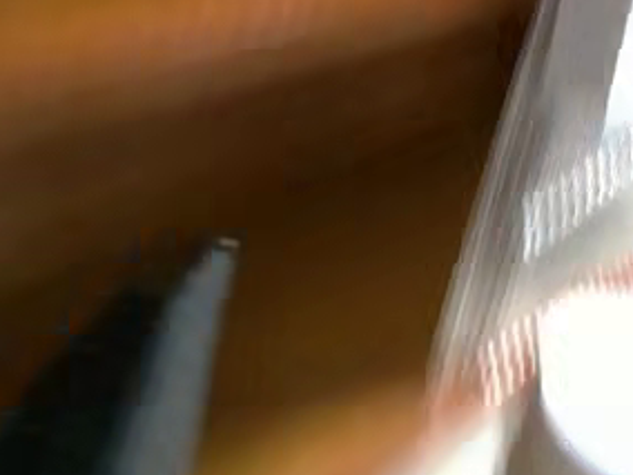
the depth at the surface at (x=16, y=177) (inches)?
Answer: Around 5.3 inches
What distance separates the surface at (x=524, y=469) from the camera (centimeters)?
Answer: Around 17.7 centimeters
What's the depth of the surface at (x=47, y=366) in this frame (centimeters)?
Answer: Around 9.0 centimeters
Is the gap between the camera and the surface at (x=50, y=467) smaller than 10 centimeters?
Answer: Yep
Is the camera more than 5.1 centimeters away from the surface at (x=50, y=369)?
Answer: Yep
